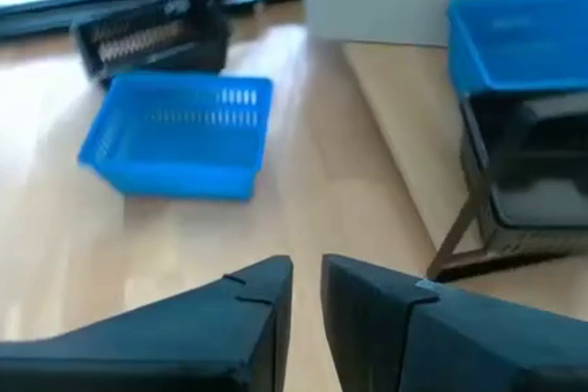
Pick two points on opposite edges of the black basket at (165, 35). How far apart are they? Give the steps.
Actual size ≈ 17.7 cm
Edges: (79, 45), (228, 29)
Apparent size = √((228 − 79)² + (45 − 29)²) = 150 px
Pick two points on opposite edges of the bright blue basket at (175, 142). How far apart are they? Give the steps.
Actual size ≈ 12.1 cm
Edges: (170, 195), (179, 73)
Apparent size = √((179 − 170)² + (195 − 73)²) = 122 px
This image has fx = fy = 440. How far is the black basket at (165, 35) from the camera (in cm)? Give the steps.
Depth = focal length × actual size ÷ apparent size = 440 × 17.7 ÷ 150 = 51.9 cm
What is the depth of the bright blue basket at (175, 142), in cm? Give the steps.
Depth = focal length × actual size ÷ apparent size = 440 × 12.1 ÷ 122 = 43.6 cm
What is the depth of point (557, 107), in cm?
21.0
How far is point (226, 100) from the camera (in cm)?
43.7
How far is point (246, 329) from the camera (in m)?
0.05
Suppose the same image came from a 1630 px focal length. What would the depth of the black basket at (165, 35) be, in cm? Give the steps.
Depth = focal length × actual size ÷ apparent size = 1630 × 17.7 ÷ 150 = 192.3 cm
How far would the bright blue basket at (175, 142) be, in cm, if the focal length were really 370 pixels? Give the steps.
Depth = focal length × actual size ÷ apparent size = 370 × 12.1 ÷ 122 = 36.7 cm
